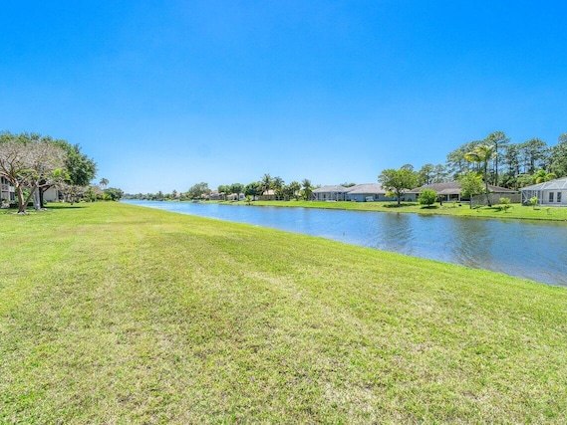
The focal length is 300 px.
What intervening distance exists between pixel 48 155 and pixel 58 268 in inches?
1035

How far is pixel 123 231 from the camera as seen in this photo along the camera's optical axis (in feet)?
45.9

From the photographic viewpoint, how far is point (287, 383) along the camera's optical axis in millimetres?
3091

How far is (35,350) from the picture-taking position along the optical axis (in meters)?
3.45

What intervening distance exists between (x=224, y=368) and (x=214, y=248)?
7.01 metres

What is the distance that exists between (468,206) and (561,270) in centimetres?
4034

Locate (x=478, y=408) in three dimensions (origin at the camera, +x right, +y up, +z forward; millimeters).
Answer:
(1847, -1869, 2897)

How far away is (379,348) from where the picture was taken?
3.81 metres

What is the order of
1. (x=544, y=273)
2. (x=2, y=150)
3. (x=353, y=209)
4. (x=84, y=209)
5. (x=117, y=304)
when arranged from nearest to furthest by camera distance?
(x=117, y=304) → (x=544, y=273) → (x=2, y=150) → (x=84, y=209) → (x=353, y=209)

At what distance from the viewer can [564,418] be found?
9.36 ft

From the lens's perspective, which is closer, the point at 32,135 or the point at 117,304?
the point at 117,304

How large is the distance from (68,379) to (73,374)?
86 millimetres

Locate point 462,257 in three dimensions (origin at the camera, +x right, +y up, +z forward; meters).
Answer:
(8.29, -2.10, 14.14)

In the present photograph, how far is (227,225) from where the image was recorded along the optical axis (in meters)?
19.8

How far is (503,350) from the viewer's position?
3.95 metres

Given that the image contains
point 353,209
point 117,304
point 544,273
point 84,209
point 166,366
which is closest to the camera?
point 166,366

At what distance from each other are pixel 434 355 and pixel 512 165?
91140mm

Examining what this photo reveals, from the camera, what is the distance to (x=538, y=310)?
18.3 ft

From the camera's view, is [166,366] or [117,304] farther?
[117,304]

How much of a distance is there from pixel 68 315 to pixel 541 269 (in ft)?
50.1

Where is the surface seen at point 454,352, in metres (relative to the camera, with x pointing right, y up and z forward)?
(2.14, -1.77, 3.81)

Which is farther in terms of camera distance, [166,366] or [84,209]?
[84,209]

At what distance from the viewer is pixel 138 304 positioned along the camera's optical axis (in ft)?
16.2
